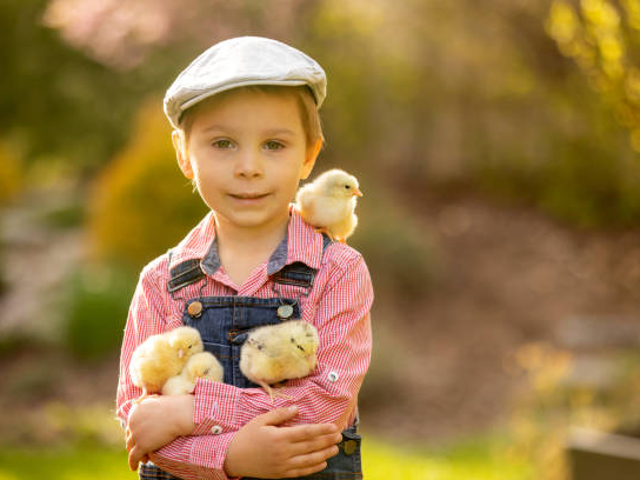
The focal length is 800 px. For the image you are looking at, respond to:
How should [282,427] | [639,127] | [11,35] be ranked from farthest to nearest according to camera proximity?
[11,35], [639,127], [282,427]

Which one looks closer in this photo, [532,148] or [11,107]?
[11,107]

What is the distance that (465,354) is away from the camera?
1081 cm

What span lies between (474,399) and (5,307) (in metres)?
6.59

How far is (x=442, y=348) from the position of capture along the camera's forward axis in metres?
11.0

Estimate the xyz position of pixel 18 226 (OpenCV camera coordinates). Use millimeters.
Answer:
(-5076, -228, 13415)

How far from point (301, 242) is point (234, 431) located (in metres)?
0.50

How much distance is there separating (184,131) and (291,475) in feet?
2.98

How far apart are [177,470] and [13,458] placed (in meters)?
4.75

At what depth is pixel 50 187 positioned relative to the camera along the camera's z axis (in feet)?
51.8

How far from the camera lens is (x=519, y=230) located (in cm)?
1332

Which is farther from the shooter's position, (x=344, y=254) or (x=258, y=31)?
(x=258, y=31)

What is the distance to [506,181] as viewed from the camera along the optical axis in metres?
14.1

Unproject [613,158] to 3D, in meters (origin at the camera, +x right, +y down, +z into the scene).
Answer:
(4.68, -1.30, 12.75)

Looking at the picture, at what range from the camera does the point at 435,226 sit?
13.7 meters

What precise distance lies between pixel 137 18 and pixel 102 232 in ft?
9.03

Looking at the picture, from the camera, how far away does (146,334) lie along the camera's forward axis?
2.07 meters

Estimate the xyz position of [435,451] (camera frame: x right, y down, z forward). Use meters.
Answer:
(1.22, 2.23, 8.44)

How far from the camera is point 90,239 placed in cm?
1085

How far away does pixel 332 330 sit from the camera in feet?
6.41

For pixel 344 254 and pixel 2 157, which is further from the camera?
pixel 2 157

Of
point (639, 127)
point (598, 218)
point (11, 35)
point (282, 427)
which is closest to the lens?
point (282, 427)

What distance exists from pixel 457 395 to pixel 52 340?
5324 mm
